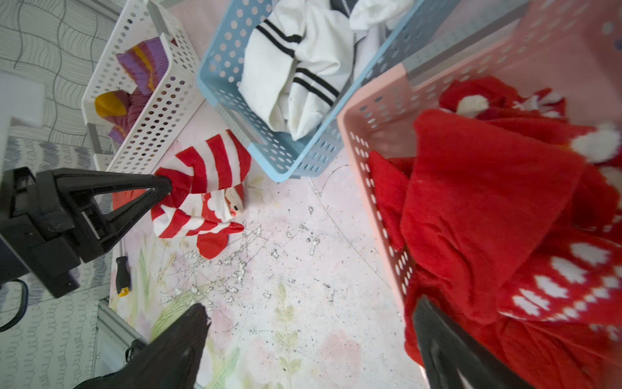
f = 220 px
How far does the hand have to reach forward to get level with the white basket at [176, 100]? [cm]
34.1 cm along the approach axis.

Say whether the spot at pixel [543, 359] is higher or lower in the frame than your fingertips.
The spot at pixel [543, 359] is lower in the frame.

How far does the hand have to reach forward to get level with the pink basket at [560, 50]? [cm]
15.9 cm along the approach axis.

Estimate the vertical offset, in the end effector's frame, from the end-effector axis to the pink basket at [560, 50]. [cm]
The gripper's vertical error to the pink basket at [560, 50], expressed in its own frame, is 10.5 cm up.

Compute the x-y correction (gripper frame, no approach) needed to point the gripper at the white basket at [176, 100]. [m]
Move the gripper 0.234 m to the left and 0.049 m up.

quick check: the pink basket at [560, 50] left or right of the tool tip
Right.

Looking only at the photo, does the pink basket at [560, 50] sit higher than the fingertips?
Yes.

